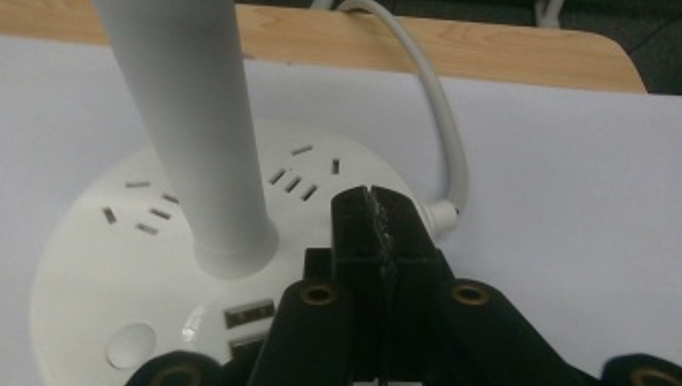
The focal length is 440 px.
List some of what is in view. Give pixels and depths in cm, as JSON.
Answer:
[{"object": "stem", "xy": [183, 90], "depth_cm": 7.8}, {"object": "round button", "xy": [130, 346], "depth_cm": 10.8}]

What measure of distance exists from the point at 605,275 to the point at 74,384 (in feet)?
0.554

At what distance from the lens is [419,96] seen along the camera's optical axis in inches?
8.84

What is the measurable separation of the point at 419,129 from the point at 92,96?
0.164 m

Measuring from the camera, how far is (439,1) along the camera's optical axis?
1.637 meters

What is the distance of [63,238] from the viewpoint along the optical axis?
0.128 meters

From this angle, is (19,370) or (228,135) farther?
(19,370)

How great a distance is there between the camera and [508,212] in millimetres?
176

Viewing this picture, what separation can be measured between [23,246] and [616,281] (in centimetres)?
21.7

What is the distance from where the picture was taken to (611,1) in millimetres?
1665

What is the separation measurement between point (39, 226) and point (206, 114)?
0.416ft

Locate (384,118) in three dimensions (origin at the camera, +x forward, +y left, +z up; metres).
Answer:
(0.214, -0.021, 0.036)

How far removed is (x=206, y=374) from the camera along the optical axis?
0.058 meters

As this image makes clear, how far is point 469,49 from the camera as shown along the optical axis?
291 mm

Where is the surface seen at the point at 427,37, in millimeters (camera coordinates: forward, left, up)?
(299, -57, 104)

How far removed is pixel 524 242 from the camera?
16.7cm

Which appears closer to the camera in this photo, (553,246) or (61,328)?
(61,328)

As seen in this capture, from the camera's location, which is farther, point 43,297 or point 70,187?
point 70,187
